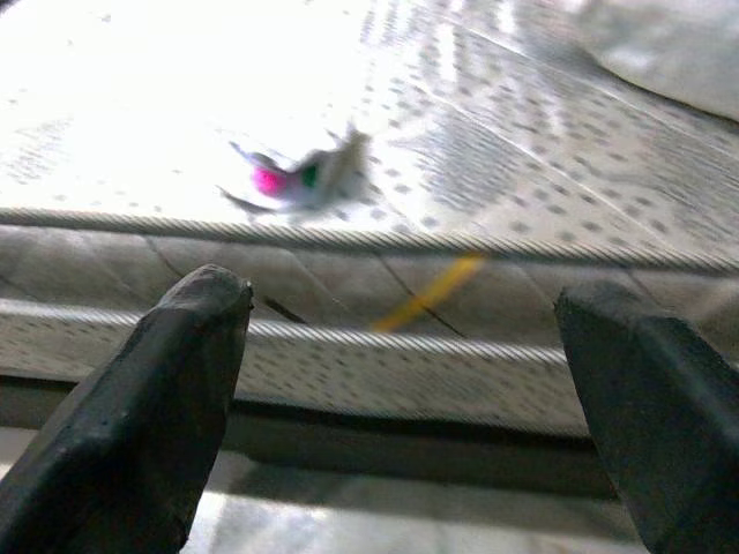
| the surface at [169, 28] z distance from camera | 0.481 meters. |
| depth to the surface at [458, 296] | 0.283 meters. |
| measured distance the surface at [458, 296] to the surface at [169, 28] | 0.419 meters. |
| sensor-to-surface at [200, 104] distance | 0.390 meters. |
